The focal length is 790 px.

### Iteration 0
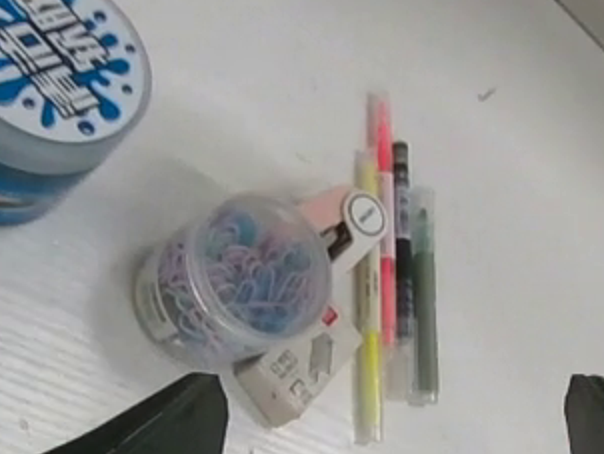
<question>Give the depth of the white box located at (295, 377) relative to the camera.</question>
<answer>Approximately 331 mm</answer>
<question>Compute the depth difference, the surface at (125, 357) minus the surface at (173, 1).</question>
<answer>Approximately -72 mm</answer>
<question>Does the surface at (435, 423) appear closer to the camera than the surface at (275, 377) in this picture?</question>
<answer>No</answer>

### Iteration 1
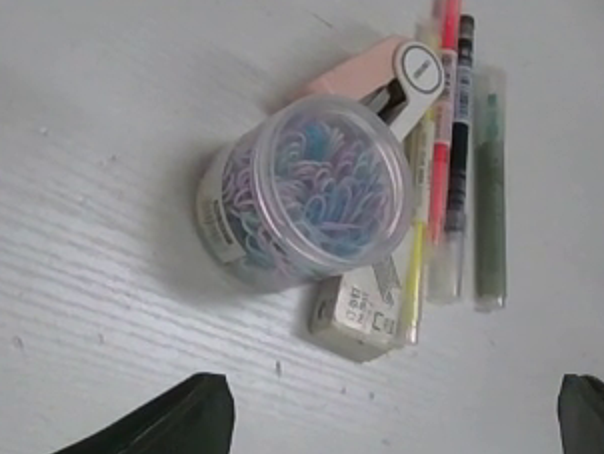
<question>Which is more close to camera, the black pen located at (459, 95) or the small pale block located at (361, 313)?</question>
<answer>The small pale block</answer>
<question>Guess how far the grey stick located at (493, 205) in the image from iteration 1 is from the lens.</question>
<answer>Approximately 354 mm</answer>
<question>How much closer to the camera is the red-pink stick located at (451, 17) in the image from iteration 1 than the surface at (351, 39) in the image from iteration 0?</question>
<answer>70 mm</answer>

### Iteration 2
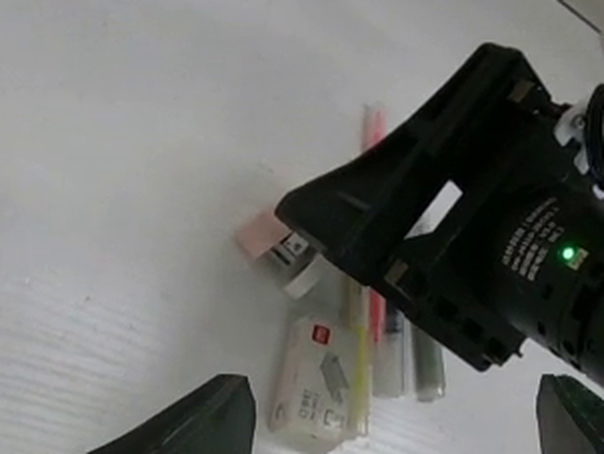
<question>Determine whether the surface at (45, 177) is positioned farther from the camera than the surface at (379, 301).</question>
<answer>No</answer>

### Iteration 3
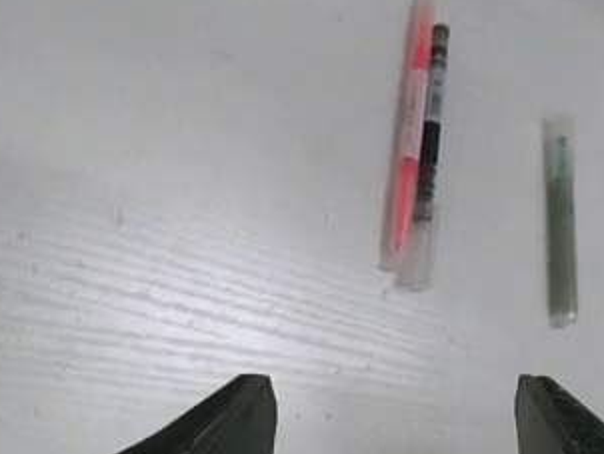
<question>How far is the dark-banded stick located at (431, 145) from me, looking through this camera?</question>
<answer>Approximately 377 mm</answer>
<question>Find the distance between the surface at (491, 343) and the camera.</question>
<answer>Approximately 363 mm</answer>
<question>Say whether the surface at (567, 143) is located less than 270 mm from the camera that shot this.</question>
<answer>No</answer>
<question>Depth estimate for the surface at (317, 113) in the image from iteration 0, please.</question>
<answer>Approximately 409 mm</answer>
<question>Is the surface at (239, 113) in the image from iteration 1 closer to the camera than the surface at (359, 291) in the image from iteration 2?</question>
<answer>Yes</answer>

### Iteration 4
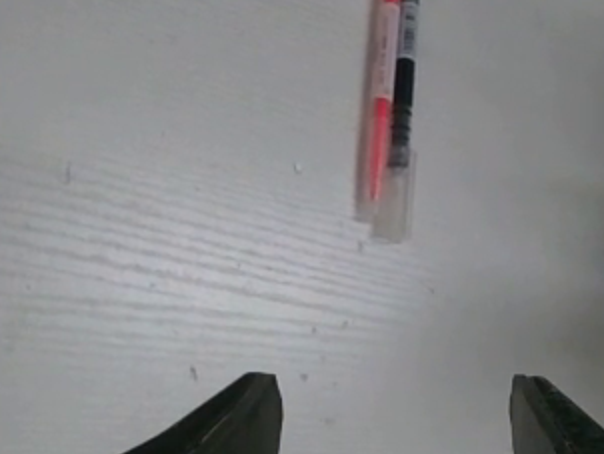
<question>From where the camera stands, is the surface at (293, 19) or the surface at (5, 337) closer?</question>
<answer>The surface at (5, 337)</answer>

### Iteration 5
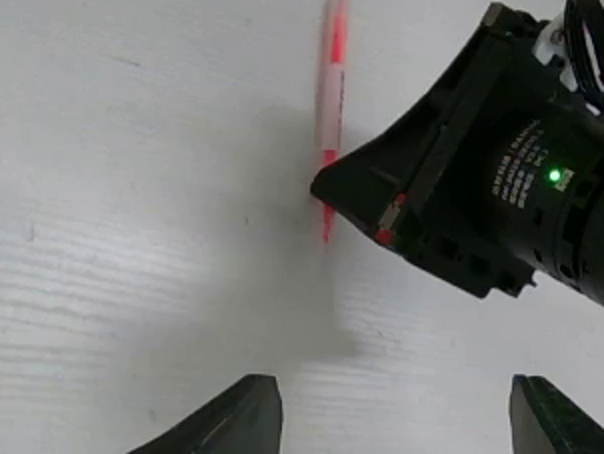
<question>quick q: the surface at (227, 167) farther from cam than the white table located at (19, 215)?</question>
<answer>Yes</answer>
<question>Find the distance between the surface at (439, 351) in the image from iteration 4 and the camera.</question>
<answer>Approximately 333 mm</answer>
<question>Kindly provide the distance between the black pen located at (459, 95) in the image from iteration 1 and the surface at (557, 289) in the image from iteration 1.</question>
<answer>Approximately 110 mm</answer>
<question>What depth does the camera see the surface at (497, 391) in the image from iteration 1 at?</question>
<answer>Approximately 347 mm</answer>
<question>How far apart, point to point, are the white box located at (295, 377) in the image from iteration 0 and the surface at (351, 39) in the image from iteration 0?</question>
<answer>Approximately 202 mm</answer>
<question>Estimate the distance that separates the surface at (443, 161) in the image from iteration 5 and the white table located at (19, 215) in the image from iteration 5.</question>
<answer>Approximately 155 mm</answer>
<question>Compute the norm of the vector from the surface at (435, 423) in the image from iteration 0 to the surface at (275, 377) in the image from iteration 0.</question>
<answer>Approximately 105 mm</answer>
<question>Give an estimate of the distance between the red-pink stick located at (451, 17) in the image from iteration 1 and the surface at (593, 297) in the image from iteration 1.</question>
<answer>Approximately 161 mm</answer>
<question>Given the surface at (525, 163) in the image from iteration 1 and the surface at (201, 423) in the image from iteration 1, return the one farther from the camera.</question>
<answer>The surface at (525, 163) in the image from iteration 1</answer>
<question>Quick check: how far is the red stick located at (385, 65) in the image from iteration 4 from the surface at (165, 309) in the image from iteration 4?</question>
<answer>Approximately 150 mm</answer>
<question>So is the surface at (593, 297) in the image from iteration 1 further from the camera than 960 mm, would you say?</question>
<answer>No</answer>
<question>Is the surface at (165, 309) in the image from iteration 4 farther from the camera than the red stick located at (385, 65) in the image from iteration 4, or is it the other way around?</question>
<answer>The red stick located at (385, 65) in the image from iteration 4</answer>
